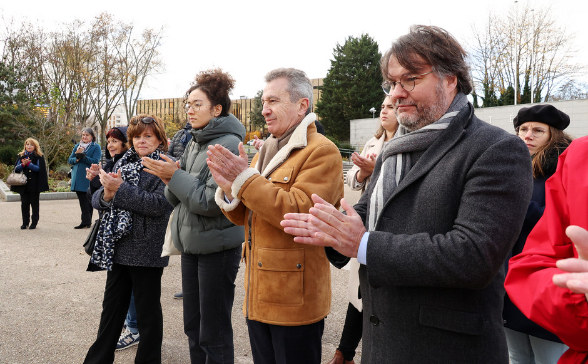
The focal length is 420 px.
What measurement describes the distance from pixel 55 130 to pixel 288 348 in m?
21.9

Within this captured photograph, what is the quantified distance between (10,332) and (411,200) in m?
4.30

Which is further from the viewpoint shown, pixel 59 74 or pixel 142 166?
pixel 59 74

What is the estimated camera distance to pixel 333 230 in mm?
1514

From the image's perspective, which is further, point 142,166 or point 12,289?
point 12,289

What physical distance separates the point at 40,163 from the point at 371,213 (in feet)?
33.4

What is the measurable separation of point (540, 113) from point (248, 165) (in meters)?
2.02

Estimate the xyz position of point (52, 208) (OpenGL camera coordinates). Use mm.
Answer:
(-7135, -796, -12414)

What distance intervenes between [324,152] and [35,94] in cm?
2992

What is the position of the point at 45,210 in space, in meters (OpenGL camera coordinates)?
(-7.16, -0.81, -12.12)

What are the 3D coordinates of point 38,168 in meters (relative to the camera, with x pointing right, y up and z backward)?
(-5.86, 0.32, -9.62)

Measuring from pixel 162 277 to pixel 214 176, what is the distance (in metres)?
4.18

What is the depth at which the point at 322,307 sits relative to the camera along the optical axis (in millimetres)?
2418

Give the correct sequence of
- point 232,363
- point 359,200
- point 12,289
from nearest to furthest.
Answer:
point 359,200 → point 232,363 → point 12,289

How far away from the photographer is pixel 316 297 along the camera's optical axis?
238cm

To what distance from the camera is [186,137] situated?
5383 millimetres

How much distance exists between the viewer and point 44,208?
12.4m

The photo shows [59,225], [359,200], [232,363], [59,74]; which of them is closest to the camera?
[359,200]

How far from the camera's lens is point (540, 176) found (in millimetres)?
2674

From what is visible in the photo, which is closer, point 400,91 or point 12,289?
point 400,91

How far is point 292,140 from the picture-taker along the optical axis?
2498 mm

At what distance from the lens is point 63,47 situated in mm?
27656

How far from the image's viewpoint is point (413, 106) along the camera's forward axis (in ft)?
5.68
